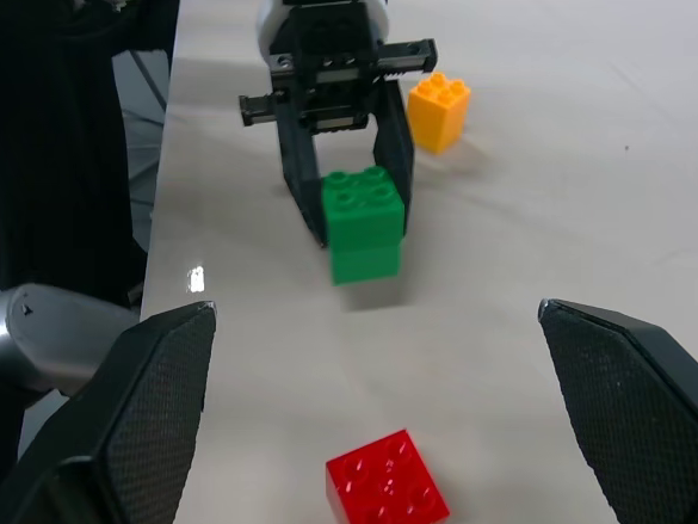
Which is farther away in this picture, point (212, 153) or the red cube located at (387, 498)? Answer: Point (212, 153)
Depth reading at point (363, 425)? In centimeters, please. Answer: 19.2 centimeters
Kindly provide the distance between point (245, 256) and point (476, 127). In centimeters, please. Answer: 19.6 centimeters
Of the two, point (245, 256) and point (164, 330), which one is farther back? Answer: Point (245, 256)
